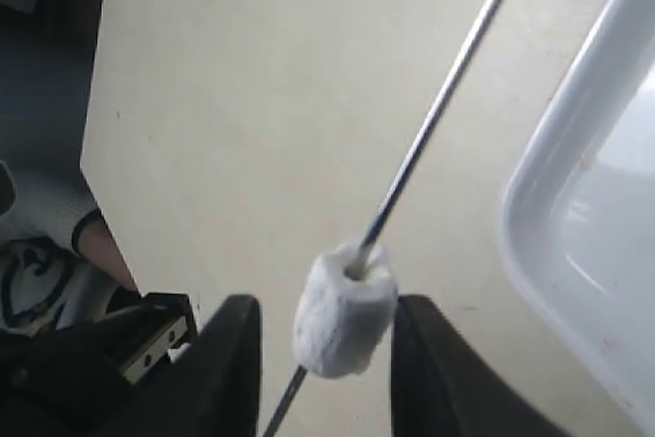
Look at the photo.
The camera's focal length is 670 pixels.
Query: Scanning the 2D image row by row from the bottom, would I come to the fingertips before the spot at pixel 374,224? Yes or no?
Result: yes
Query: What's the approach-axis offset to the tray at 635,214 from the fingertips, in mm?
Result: about 80 mm
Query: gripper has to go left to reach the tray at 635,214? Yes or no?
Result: no
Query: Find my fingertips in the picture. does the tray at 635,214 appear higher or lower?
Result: higher
